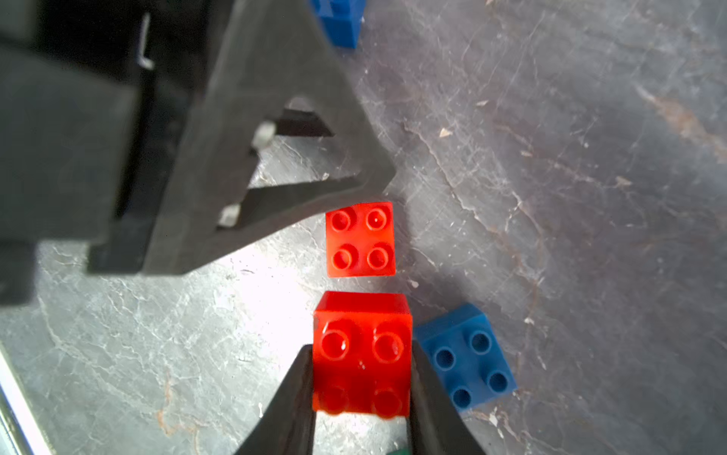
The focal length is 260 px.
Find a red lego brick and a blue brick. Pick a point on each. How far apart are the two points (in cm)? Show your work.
Red lego brick: at (362, 324), depth ≈ 8.3 cm
Blue brick: at (458, 340), depth ≈ 11.1 cm
Gap in the image plane ≈ 4.6 cm
Depth gap = 11.1 − 8.3 = 2.8 cm
Straight-line distance = √(gap in the image plane² + depth gap²) = √(4.6² + 2.8²) = 5.4 cm
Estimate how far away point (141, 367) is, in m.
0.144
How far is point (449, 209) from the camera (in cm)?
13.3
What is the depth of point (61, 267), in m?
0.152
